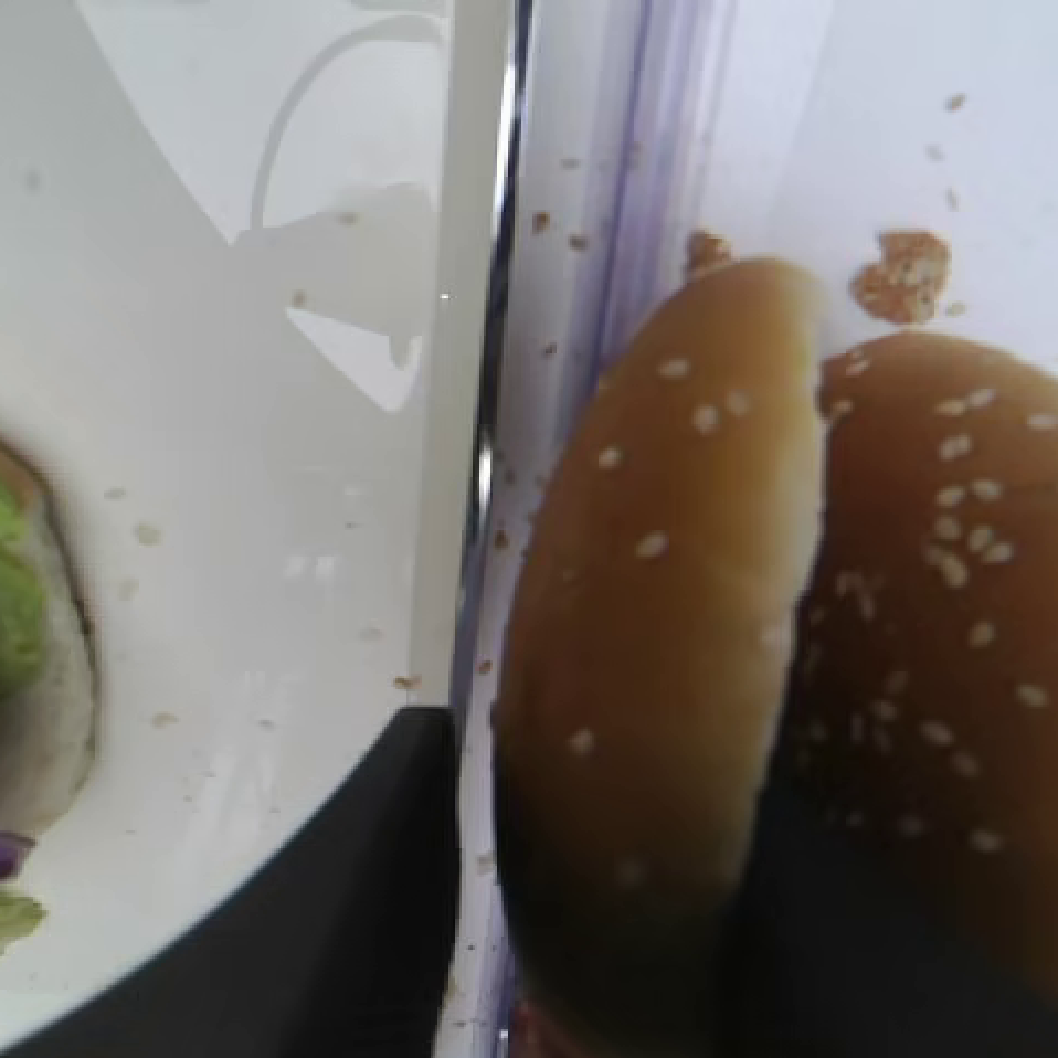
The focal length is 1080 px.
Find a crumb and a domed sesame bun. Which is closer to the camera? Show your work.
Crumb: pixel (900, 288), depth ≈ 16.4 cm
Domed sesame bun: pixel (1032, 672), depth ≈ 9.5 cm
Depths: 9.5 < 16.4
Closer: domed sesame bun
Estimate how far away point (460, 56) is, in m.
0.147
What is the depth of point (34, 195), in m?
0.153
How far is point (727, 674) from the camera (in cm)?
8.0
